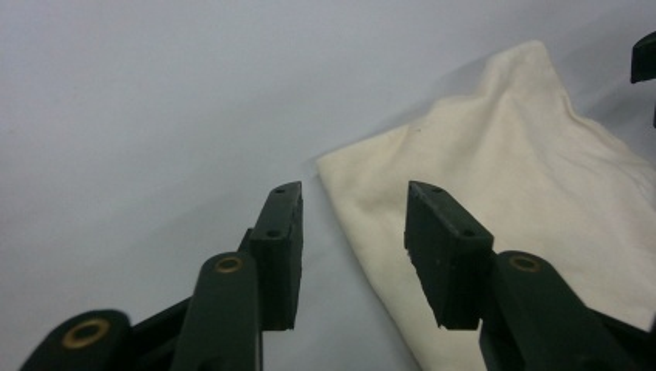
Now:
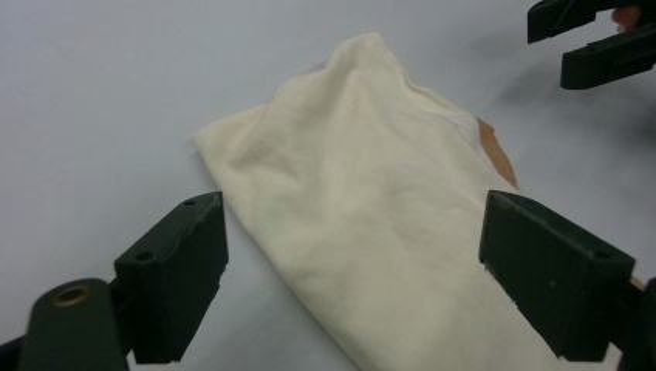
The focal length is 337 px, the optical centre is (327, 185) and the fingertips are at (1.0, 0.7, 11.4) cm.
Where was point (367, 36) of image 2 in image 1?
[529, 47]
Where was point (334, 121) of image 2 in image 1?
[481, 157]
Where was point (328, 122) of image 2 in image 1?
[473, 160]
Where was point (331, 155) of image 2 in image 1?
[474, 203]
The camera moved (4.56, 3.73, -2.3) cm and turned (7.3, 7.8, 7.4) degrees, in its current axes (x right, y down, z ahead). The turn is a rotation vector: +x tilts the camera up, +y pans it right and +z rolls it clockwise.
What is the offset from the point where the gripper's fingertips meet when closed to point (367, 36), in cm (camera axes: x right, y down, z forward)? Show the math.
Match in image 1: (529, 47)
Lens distortion: small
With the camera's turn undone = (529, 47) rotated by (-7.3, -7.8, -7.4) degrees = (450, 83)
Disparity in x = 450 − 367 = 83 px
Pixels from centre = 450 − 327 = 123 px
Depth = (focal length × move right − pixels from centre × move ahead) / disparity = (337 × 4.56 − 123 × (-2.3)) / 83 = (1536.72 − (-282.9)) / 83 = 1819.62 / 83 = 21.9 cm
Right of the camera = (x − centre x) × depth / focal length = (367 − 327) × 21.9 / 337 = 2.6 cm
Down from the camera = (y − centre y) × depth / focal length = (36 − 185) × 21.9 / 337 = -9.7 cm
Offset = (right, down, depth) − fingertips = (2.6, -9.7, 21.9) − (1.0, 0.7, 11.4) = (1.6, -10.4, 10.5) cm
Between the fingers? no
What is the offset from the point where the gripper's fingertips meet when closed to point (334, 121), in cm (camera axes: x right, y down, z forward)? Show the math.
Match in image 1: (481, 157)
Lens distortion: small
With the camera's turn undone = (481, 157) rotated by (-7.3, -7.8, -7.4) degrees = (426, 185)
Disparity in x = 426 − 334 = 92 px
Pixels from centre = 426 − 327 = 99 px
Depth = (focal length × move right − pixels from centre × move ahead) / disparity = (337 × 4.56 − 99 × (-2.3)) / 92 = (1536.72 − (-227.7)) / 92 = 1764.42 / 92 = 19.2 cm
Right of the camera = (x − centre x) × depth / focal length = (334 − 327) × 19.2 / 337 = 0.4 cm
Down from the camera = (y − centre y) × depth / focal length = (121 − 185) × 19.2 / 337 = -3.6 cm
Offset = (right, down, depth) − fingertips = (0.4, -3.6, 19.2) − (1.0, 0.7, 11.4) = (-0.6, -4.3, 7.8) cm
Between the fingers? no
